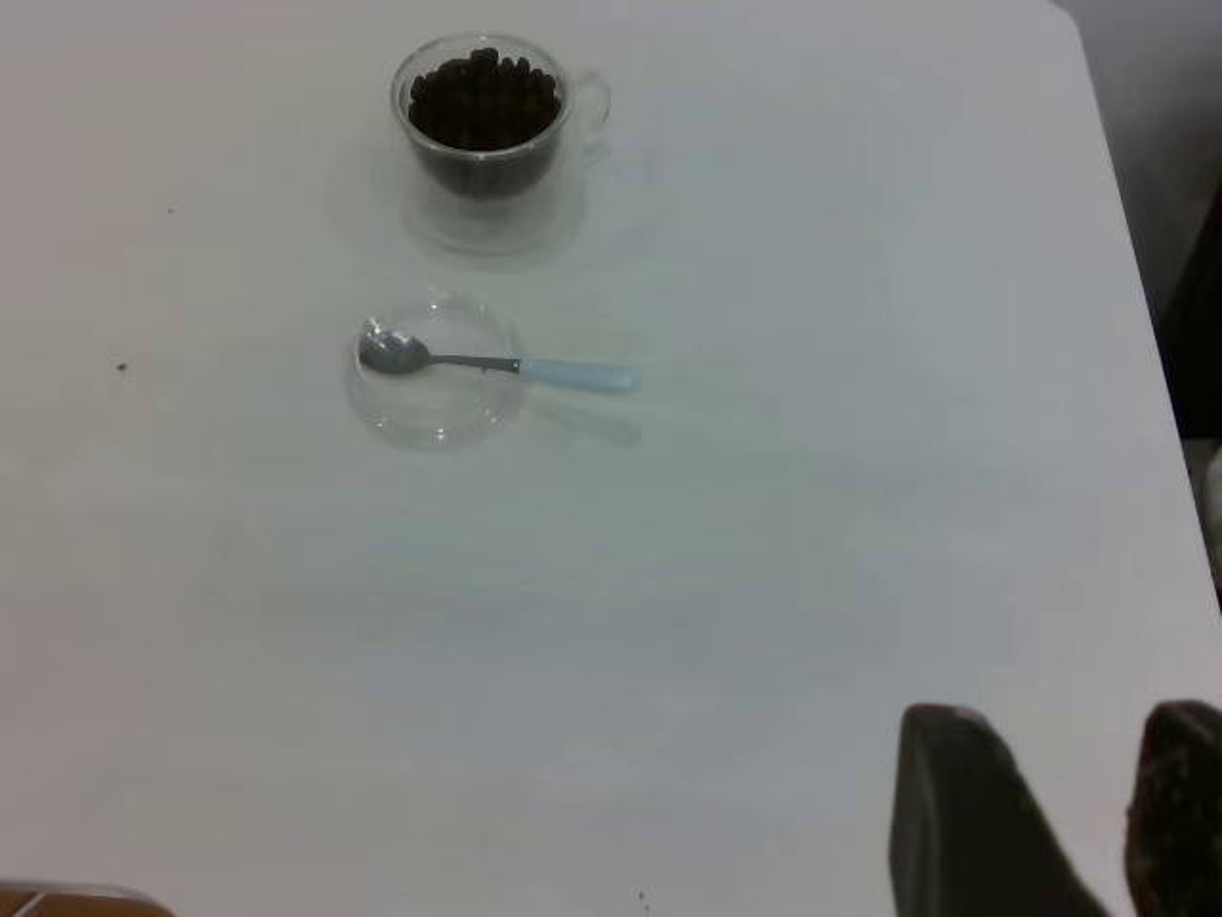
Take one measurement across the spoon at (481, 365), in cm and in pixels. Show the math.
Real size ≈ 12.5 cm
Edge pixels: (360, 343), (615, 391)
Size in the image = √((615 − 360)² + (391 − 343)²) = 259 px
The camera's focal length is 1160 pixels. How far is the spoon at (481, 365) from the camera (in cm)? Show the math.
Depth = focal length × real size / size in the image = 1160 × 12.5 / 259 = 56.0 cm
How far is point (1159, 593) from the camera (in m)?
0.51
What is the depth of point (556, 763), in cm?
46.4
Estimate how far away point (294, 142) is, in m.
0.64
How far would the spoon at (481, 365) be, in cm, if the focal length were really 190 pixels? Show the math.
Depth = focal length × real size / size in the image = 190 × 12.5 / 259 = 9.2 cm
